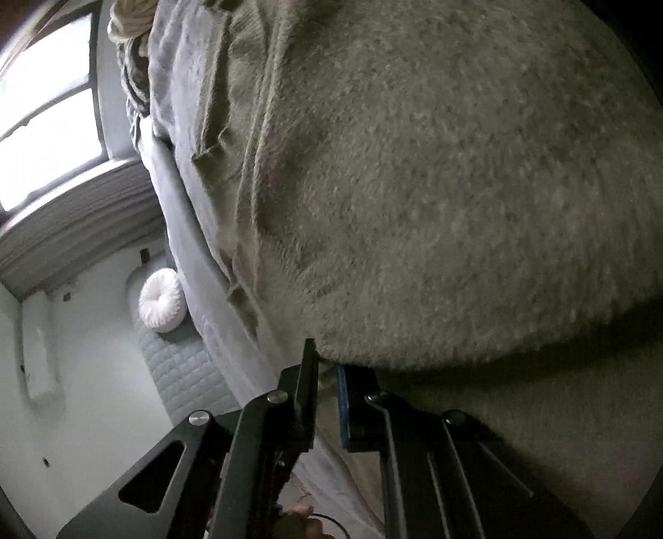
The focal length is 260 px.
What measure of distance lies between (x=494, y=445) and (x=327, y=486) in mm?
396

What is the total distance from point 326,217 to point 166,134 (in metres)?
0.587

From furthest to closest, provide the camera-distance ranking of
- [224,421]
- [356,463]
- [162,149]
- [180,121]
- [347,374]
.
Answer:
[162,149] > [180,121] > [356,463] > [347,374] > [224,421]

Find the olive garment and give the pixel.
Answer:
(414, 187)

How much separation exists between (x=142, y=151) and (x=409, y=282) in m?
1.299

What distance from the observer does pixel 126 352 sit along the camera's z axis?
1427 mm

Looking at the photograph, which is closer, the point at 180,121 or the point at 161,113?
the point at 180,121

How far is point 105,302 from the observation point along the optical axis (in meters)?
1.564

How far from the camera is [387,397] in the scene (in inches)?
3.12

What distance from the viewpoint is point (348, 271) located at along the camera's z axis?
9.4cm

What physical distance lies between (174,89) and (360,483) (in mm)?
547

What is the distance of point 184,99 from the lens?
20.6 cm

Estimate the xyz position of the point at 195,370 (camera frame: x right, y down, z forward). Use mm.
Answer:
(-765, 514, 1317)

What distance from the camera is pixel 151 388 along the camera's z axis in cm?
135.3

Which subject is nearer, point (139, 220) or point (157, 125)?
point (157, 125)

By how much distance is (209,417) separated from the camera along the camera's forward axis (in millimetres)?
66

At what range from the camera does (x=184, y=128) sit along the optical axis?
0.814ft

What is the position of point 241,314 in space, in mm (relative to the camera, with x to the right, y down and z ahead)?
(-109, 40, 322)
